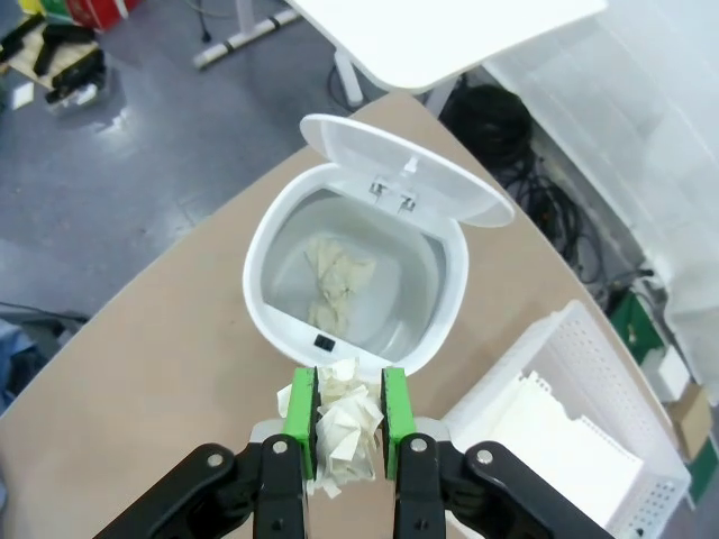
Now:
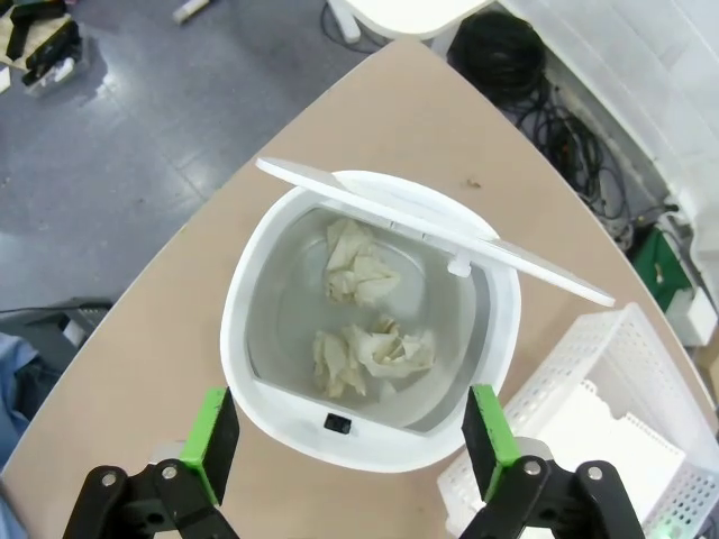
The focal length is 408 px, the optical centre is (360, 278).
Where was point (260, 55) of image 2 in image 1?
[269, 108]
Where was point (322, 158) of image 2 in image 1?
hidden
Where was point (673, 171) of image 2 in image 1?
[649, 237]
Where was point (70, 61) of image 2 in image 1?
[93, 87]
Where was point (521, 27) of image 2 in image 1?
[511, 100]
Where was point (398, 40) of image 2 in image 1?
[393, 93]
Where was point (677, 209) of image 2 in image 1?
[652, 274]
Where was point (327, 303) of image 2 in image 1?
[319, 289]
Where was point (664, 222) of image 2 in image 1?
[639, 286]
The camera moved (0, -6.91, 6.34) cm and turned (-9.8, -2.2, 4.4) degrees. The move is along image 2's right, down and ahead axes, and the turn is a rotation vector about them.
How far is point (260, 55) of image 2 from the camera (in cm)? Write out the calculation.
In image 1: (269, 108)
Lens distortion: too large to triangulate
Estimated depth: about 122.5 cm
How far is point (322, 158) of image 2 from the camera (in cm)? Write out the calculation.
In image 1: hidden, so can't triangulate
Estimated depth: about 31.8 cm
